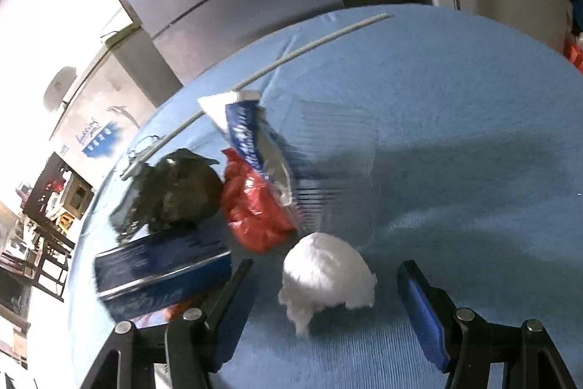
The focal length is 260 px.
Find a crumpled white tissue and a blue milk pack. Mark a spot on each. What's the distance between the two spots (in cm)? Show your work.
Crumpled white tissue: at (326, 272), depth ~ 10.4 cm
Blue milk pack: at (251, 138), depth ~ 11.0 cm
Offset across the image ~ 6.6 cm
Depth offset = 11.0 - 10.4 = 0.6 cm
Straight-line distance = sqrt(offset across the image**2 + depth offset**2) = sqrt(6.6**2 + 0.6**2) = 6.6 cm
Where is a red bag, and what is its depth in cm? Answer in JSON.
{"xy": [251, 209], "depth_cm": 15.0}
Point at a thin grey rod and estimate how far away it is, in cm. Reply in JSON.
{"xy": [280, 61], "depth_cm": 37.0}
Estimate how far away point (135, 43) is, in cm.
68.6
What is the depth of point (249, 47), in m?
0.519
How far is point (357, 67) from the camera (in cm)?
27.9
